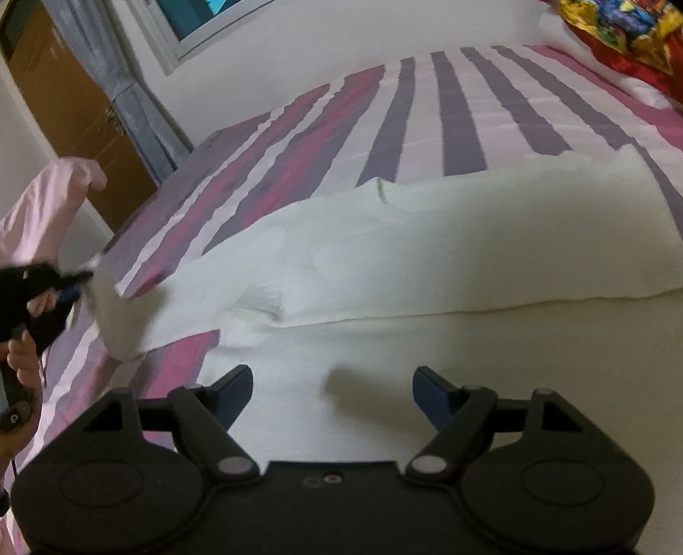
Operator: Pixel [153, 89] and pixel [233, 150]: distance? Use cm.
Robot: Approx. 78.8 centimetres.
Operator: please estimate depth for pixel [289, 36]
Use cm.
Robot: Approx. 93.4 centimetres.
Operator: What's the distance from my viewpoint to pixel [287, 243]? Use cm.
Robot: Approx. 32.2 centimetres.
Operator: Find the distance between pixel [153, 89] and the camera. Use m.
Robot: Approx. 1.117 metres.
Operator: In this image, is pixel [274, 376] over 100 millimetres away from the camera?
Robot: Yep.
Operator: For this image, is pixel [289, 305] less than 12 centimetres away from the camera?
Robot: Nope.
